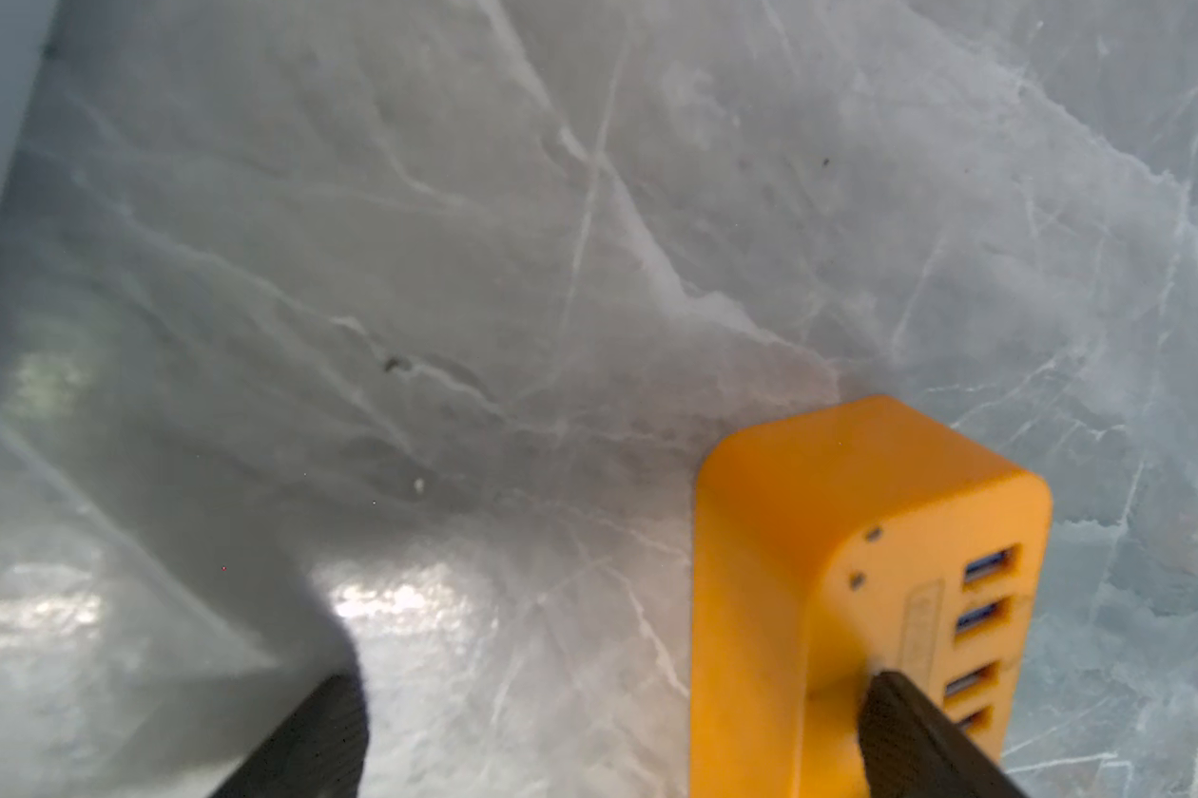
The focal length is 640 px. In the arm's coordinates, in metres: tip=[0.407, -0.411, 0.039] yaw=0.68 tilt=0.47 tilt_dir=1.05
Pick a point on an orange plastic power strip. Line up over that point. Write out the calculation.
Orange plastic power strip: pixel (773, 576)
Spot straight below the gripper: (575, 629)
Offset right in the image ≈ 0.020 m
Offset up in the image ≈ 0.020 m
Image right, in the arm's axes = (cos(yaw), sin(yaw)) = (cos(0.68), sin(0.68)) = (0.778, 0.629)
Image up, in the arm's axes = (-sin(yaw), cos(yaw)) = (-0.629, 0.778)
Move = offset right × image right + offset up × image up = 0.020 × (0.778, 0.629) + 0.020 × (-0.629, 0.778) = (0.003, 0.028) m
New position = tip + move = (0.407, -0.411) + (0.003, 0.028) = (0.410, -0.383) m
Length of the move = √(0.003² + 0.028²) = 0.028 m
Already lined up (within 0.02 m)? 0.028 ≥ 0.02, so no
